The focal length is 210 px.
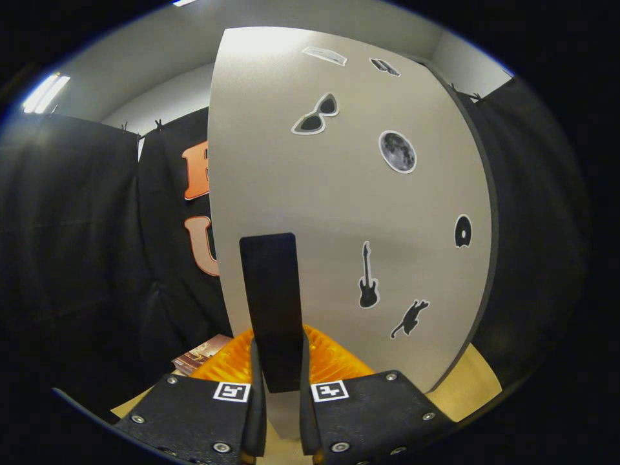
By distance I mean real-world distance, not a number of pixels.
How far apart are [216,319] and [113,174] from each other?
1.020m

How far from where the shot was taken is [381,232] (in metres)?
0.172

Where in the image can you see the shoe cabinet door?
(356,213)

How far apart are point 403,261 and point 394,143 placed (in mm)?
123

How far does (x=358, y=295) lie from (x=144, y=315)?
3.625 feet

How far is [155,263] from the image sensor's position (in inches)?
34.90

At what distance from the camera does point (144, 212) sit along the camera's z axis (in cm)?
87.5

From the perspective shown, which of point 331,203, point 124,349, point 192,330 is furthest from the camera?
point 192,330

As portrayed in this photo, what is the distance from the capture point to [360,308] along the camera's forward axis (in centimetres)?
17.2

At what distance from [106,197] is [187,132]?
23.06 inches

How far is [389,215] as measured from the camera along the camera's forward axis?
17.3 cm

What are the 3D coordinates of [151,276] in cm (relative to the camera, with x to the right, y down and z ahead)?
(-82.0, 26.1, 85.7)

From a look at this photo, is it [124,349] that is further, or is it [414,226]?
[124,349]

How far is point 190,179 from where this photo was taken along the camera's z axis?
2.951 ft

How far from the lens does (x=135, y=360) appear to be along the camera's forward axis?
56.9 cm

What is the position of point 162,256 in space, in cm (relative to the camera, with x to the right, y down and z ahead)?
(-77.0, 14.1, 91.1)

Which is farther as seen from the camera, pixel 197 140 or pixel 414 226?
pixel 197 140

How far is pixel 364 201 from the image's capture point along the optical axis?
0.561 feet
